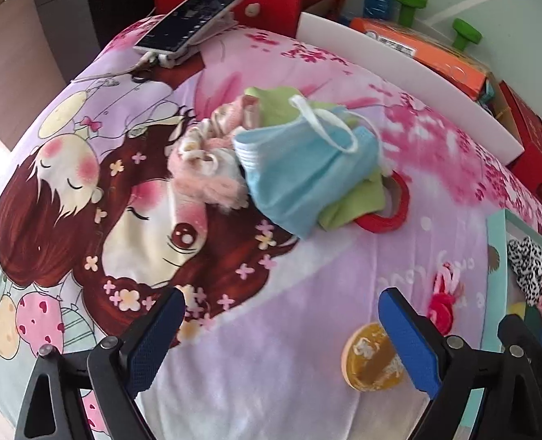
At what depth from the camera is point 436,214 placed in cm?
20.0

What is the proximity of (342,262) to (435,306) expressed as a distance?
0.086 meters

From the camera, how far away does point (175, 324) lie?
100 millimetres

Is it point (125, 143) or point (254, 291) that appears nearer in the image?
point (254, 291)

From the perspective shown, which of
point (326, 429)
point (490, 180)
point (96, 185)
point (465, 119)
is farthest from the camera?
point (465, 119)

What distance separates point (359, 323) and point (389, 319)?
0.217ft

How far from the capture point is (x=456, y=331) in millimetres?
159

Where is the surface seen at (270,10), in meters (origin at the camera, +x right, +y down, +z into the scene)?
(-0.005, -0.317, 0.282)

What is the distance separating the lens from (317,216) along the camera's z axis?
0.531 feet

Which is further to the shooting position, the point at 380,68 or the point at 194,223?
the point at 380,68

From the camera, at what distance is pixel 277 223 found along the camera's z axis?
15.3 cm

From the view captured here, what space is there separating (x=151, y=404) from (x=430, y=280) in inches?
9.14

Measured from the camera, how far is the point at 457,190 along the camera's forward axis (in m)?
0.216

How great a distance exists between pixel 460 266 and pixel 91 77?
1.430 feet

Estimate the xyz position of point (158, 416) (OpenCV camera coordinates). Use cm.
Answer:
(-7.7, 13.1, 11.7)

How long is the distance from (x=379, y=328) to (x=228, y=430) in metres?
0.122

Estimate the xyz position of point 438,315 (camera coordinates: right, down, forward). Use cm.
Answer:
(12.6, 7.2, 15.0)

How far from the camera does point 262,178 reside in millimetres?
133

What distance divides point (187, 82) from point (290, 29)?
0.197 m

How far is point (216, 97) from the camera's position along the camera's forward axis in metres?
0.217

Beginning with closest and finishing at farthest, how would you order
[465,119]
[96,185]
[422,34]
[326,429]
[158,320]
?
[158,320], [326,429], [96,185], [465,119], [422,34]

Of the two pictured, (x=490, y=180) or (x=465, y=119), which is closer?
(x=490, y=180)

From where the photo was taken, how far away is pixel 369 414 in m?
0.130
